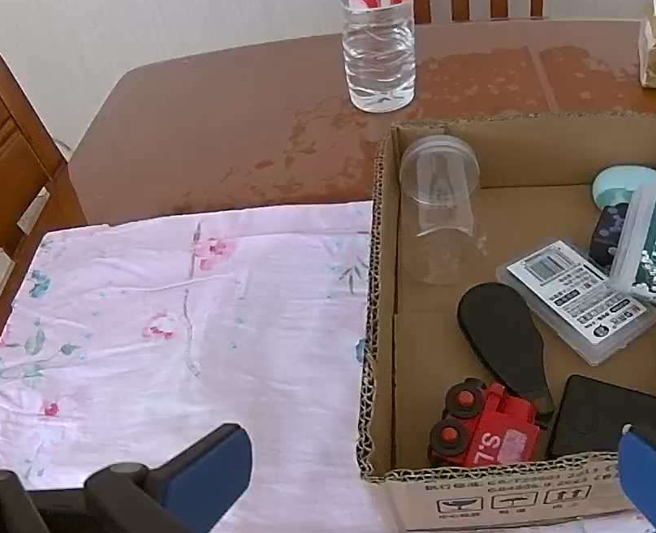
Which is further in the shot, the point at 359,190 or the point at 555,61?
the point at 555,61

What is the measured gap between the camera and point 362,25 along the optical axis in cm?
47.4

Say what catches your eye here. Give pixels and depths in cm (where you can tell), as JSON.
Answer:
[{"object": "black oval paddle", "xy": [508, 333], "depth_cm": 31.7}, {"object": "pink floral cloth", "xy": [159, 328], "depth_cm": 40.5}, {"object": "red toy fire engine", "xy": [488, 434], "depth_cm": 26.9}, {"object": "clear plastic cup", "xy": [439, 211]}]

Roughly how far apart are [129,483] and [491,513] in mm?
210

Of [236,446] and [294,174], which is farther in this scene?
[294,174]

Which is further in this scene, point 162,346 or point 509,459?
point 162,346

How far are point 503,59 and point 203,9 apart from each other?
3.136 feet

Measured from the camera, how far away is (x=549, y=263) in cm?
34.8

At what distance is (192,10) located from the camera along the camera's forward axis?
1302mm

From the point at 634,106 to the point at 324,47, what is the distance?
335 mm

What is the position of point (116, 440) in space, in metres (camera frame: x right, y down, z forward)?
(-0.135, 0.105, 0.350)

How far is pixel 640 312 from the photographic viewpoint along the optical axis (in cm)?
30.6

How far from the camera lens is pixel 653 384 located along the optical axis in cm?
29.6

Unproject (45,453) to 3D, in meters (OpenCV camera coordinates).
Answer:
(-0.191, 0.119, 0.354)

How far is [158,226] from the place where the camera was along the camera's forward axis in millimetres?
473

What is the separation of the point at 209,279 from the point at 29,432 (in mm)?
169

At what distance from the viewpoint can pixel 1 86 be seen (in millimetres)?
533

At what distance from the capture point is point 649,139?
37.5 centimetres
